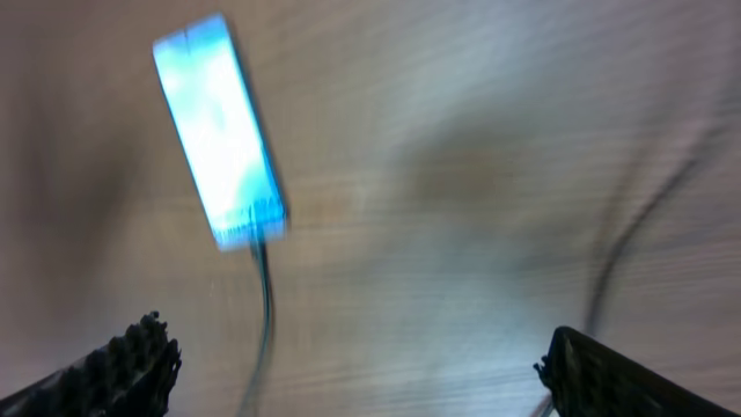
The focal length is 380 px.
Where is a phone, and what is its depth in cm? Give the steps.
Pixel: (204, 86)
Opposite edges: (185, 29), (258, 241)
Span in pixels = √((258 − 185)² + (241 − 29)²) = 224 px
Physical span ≈ 18.6 cm
Distance = focal length × physical span / span in pixels = 380 × 18.6 / 224 = 31.6 cm
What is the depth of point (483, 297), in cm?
28.7
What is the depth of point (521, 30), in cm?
24.7
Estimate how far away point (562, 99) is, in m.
0.248
